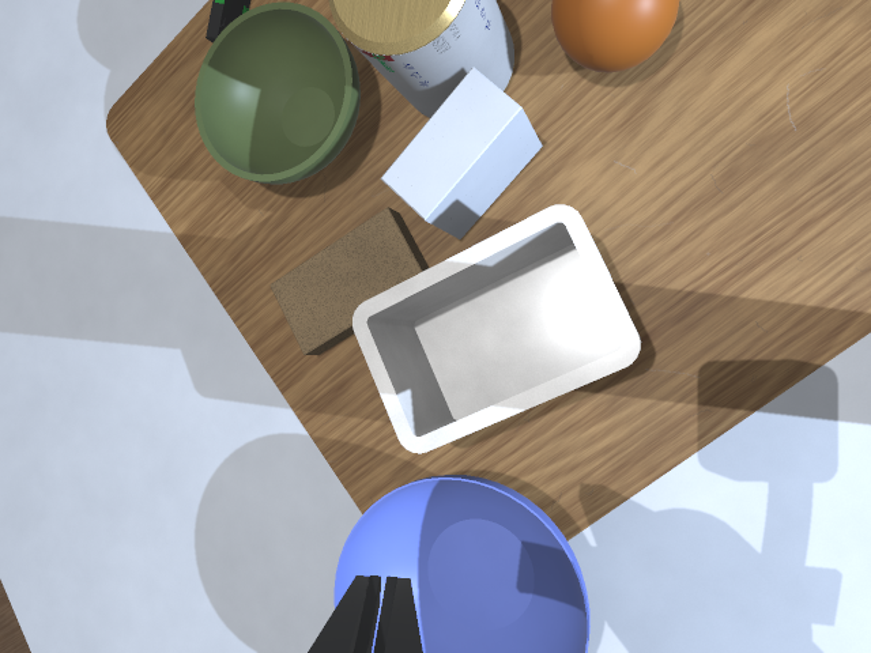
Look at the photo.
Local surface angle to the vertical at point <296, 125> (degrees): 90
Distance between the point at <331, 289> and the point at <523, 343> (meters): 0.125
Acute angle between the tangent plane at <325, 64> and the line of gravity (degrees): 47
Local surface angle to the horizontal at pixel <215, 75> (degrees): 82
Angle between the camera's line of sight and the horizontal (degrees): 72
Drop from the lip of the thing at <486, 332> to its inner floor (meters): 0.073
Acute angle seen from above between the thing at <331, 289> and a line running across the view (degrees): 29
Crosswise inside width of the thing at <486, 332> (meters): 0.067
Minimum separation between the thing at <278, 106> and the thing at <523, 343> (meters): 0.097
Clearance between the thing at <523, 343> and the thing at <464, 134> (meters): 0.027
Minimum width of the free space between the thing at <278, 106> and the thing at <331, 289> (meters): 0.041
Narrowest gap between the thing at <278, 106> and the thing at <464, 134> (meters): 0.048
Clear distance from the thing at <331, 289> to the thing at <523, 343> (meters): 0.007
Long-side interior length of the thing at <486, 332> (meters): 0.112
